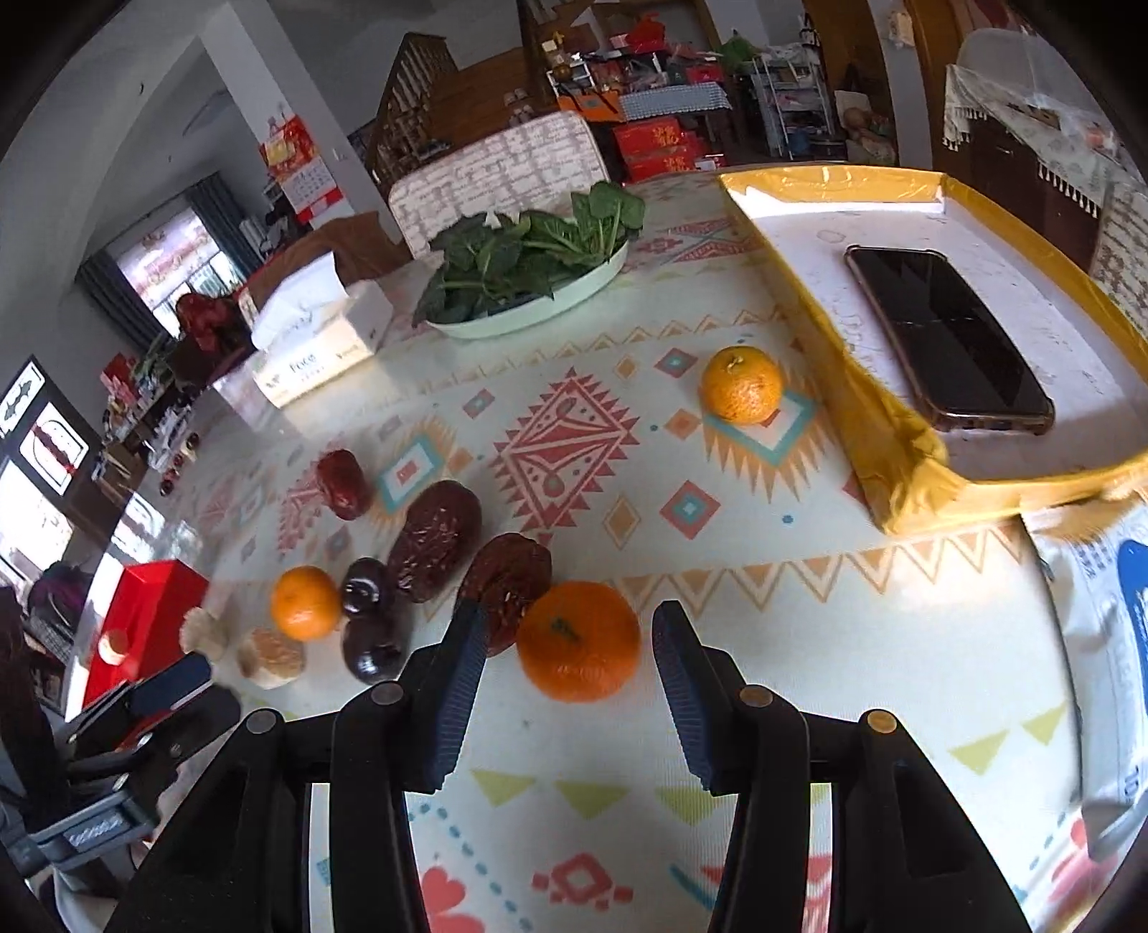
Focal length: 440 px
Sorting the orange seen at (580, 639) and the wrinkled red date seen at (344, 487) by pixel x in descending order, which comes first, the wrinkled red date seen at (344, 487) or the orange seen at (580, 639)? the orange
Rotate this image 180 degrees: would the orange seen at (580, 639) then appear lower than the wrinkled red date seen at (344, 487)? no
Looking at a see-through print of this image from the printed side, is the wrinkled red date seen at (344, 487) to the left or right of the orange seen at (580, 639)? left
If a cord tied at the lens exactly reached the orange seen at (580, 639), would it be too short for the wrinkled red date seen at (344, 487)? yes
